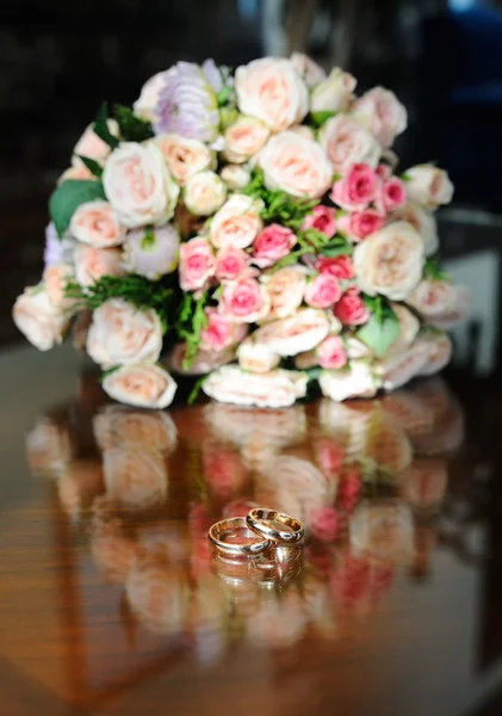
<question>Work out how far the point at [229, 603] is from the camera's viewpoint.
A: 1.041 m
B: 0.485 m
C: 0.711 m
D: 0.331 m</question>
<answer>C</answer>
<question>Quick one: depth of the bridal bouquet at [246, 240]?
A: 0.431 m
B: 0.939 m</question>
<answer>B</answer>
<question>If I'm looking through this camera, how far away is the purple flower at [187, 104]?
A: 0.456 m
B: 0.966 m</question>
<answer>B</answer>
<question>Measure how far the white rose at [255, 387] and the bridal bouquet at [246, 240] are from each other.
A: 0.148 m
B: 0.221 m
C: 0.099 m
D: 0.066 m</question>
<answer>C</answer>
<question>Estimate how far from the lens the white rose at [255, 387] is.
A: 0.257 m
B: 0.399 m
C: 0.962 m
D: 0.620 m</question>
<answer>C</answer>
